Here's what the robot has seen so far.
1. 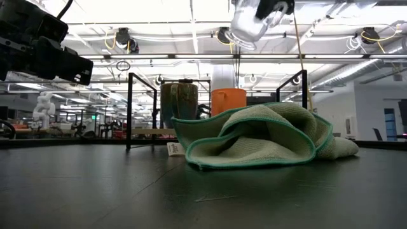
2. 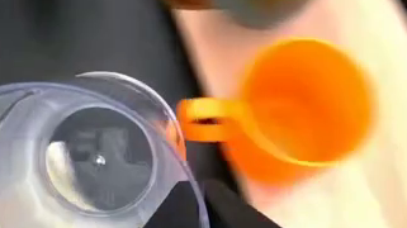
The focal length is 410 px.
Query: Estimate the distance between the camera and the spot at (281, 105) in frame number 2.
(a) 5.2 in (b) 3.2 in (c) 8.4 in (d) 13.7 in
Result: d
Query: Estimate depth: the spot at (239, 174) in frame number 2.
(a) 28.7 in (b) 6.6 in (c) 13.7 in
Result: c
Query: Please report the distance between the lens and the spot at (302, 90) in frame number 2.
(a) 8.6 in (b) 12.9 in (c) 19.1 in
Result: b
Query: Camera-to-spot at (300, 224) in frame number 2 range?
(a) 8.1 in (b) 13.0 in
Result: b
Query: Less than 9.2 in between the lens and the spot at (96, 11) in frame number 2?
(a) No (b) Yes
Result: a
